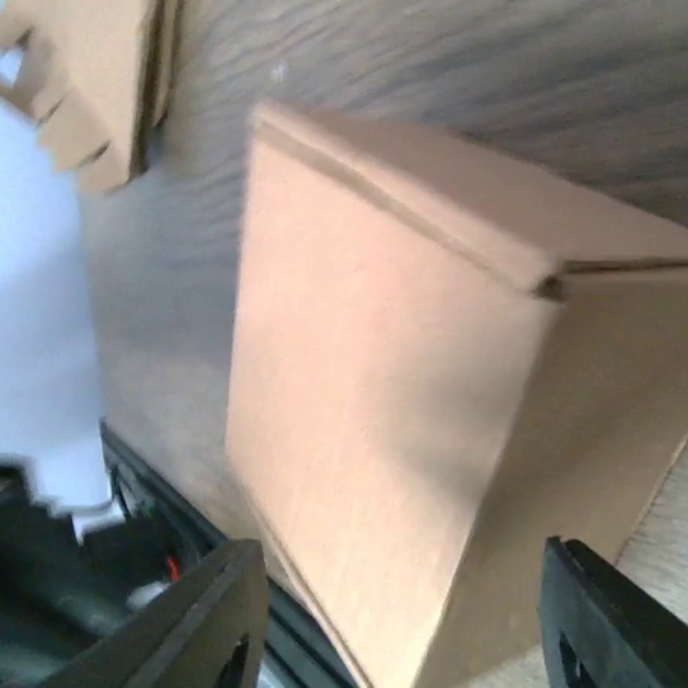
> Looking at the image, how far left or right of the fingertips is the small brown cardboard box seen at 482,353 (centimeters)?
right 1.1 cm
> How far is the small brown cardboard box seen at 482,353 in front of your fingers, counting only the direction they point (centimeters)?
0.8 cm
